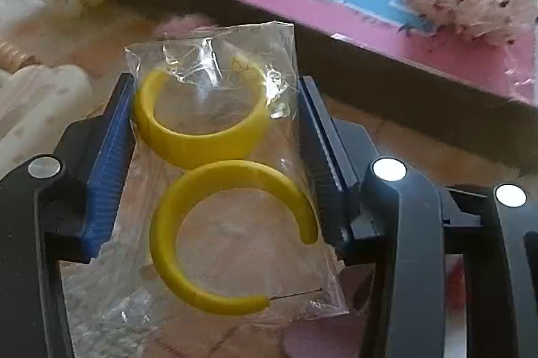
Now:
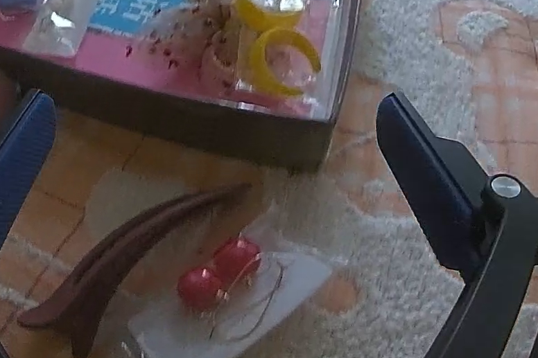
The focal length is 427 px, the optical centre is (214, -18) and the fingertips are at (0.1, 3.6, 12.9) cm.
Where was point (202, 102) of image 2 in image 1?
[476, 90]
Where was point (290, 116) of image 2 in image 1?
out of view
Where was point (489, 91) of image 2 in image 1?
out of view
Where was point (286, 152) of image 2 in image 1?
[534, 150]
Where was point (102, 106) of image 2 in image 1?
[353, 82]
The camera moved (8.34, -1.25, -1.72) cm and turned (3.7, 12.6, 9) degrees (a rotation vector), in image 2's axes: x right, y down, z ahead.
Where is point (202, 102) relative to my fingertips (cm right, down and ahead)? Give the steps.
In image 1: (476, 90)
Lens distortion: too large to triangulate
Depth ≈ 17.4 cm
Right of the camera ≈ -0.5 cm
Down from the camera ≈ 5.1 cm
Offset = (right, down, depth) - fingertips = (-0.5, 5.1, 17.4) - (0.1, 3.6, 12.9) = (-0.6, 1.5, 4.5) cm
Between the fingers? no
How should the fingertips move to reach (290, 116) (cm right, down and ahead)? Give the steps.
In image 1: out of view, so can't triangulate
Depth ≈ 16.4 cm
Right of the camera ≈ 3.1 cm
Down from the camera ≈ 5.4 cm
Offset = (right, down, depth) - fingertips = (3.1, 5.4, 16.4) - (0.1, 3.6, 12.9) = (3.0, 1.8, 3.5) cm
Between the fingers? no
